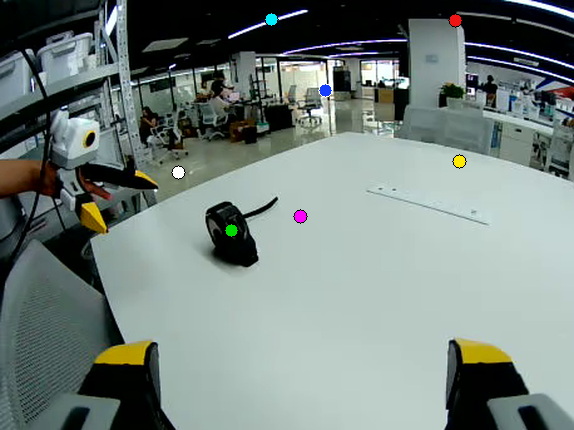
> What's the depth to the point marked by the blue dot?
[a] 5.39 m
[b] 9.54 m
a
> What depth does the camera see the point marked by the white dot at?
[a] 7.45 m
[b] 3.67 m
b
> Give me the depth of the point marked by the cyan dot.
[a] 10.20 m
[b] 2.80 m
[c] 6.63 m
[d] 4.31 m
d
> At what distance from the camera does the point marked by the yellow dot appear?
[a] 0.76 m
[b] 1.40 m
a
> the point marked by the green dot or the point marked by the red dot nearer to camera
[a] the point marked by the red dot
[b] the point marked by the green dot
b
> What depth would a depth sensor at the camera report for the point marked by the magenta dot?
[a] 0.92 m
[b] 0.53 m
b
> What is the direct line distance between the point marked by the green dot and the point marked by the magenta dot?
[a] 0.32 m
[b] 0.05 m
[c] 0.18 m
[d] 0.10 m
c
